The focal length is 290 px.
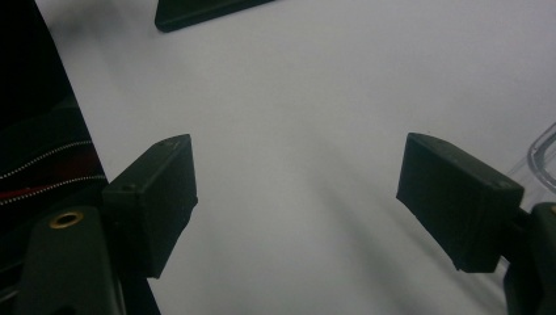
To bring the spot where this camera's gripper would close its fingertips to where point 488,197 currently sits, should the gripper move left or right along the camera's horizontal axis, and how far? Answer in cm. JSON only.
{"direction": "right", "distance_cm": 4.1}

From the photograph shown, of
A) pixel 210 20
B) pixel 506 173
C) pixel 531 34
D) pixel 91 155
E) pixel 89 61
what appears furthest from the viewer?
pixel 89 61

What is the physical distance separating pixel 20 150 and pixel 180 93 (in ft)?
0.464

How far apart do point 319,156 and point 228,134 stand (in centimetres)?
6.9

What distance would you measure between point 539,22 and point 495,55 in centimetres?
3.6

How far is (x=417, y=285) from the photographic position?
0.441ft

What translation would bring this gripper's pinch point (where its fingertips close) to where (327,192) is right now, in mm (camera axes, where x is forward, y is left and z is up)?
(55, -20, -14)

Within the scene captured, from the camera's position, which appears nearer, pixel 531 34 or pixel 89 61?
pixel 531 34

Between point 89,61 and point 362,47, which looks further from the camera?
point 89,61

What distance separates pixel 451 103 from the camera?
0.564 feet

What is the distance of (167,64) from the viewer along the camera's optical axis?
10.31 inches

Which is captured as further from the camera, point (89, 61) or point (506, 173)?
point (89, 61)

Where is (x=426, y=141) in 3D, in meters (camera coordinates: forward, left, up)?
(0.093, -0.049, 0.005)

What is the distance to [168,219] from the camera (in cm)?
7.9

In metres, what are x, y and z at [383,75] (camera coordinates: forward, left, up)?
(0.194, -0.072, 0.056)

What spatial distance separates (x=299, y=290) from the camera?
147mm

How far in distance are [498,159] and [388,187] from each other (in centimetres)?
5.8

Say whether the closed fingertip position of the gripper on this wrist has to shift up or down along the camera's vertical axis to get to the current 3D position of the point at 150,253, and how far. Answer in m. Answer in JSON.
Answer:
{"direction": "down", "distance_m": 0.017}

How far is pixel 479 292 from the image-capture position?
0.127 metres

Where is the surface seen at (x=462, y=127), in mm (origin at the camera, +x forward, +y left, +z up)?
(163, -106, 17)

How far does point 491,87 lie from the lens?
0.170 m

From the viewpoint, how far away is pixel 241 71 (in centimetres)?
23.2

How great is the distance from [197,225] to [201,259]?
22 millimetres

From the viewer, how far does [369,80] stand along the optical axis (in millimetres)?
195

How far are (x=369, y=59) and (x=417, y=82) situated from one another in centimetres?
3.8

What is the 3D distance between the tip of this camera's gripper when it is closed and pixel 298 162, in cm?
6.9

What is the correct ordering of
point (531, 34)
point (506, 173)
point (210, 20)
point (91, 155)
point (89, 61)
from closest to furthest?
point (506, 173) < point (531, 34) < point (91, 155) < point (210, 20) < point (89, 61)
